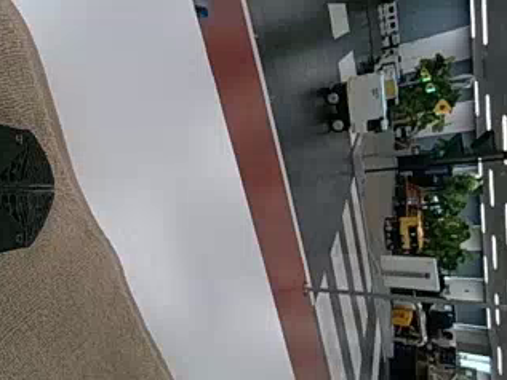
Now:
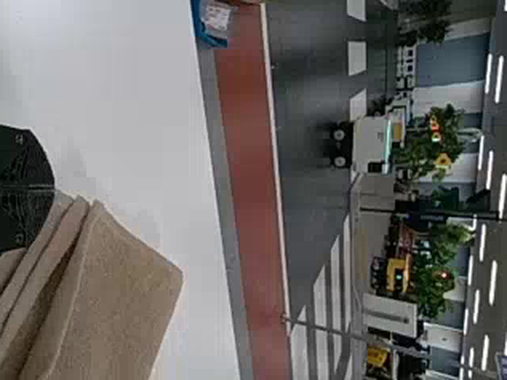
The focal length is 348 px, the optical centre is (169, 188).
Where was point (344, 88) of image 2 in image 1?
[331, 52]
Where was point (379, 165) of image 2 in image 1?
[378, 121]
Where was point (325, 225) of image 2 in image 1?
[332, 193]
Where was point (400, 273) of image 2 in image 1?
[414, 230]
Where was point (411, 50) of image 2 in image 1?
[392, 6]
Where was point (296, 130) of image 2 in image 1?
[290, 98]
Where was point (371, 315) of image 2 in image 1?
[392, 275]
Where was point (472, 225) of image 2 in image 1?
[478, 173]
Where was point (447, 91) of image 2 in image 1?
[433, 43]
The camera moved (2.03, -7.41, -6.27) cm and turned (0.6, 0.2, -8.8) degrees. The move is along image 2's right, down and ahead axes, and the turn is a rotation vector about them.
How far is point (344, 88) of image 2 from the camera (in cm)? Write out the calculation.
In image 1: (331, 52)
Lens distortion: small
Corrected for the turn = (331, 52) rotated by (-0.6, -0.2, 8.8) degrees = (347, 82)
Parallax in y = 82 - 88 = -6 px, too small to triangulate
Estimated depth ~ 555.5 cm
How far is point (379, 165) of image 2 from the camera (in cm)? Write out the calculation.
In image 1: (378, 121)
Lens distortion: small
Corrected for the turn = (378, 121) rotated by (-0.6, -0.2, 8.8) degrees = (384, 157)
Parallax in y = 157 - 165 = -8 px, too small to triangulate
Estimated depth ~ 449.6 cm
